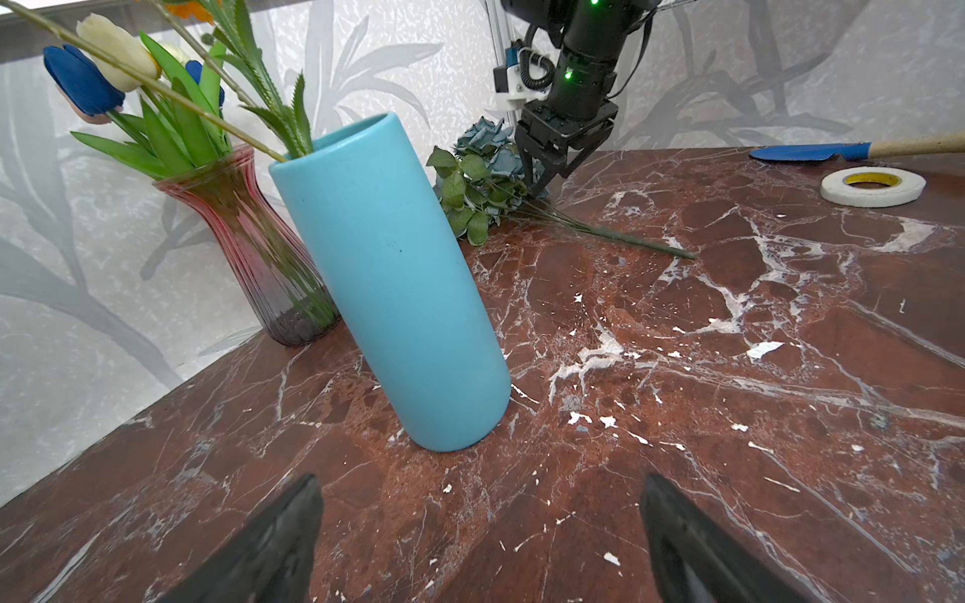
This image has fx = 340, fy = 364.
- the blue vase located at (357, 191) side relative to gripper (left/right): left
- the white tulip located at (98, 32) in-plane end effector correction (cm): left: 28.1 / up: 14.2
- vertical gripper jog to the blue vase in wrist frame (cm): up: 5.8
